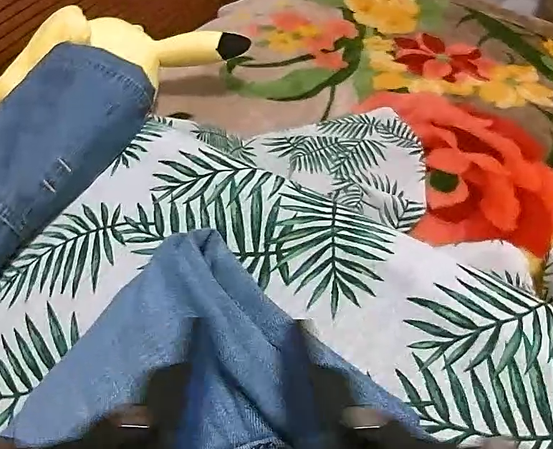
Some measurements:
| the surface at column 62, row 152 distance to camera | 0.292 meters |
| the surface at column 546, row 152 vs the surface at column 109, row 447 depth delta | 0.535 meters |
| the surface at column 169, row 379 distance to camera | 0.095 meters |
| viewer distance to the surface at column 405, row 444 | 0.071 meters |
| distance from camera to the surface at column 172, row 29 | 0.879 meters |
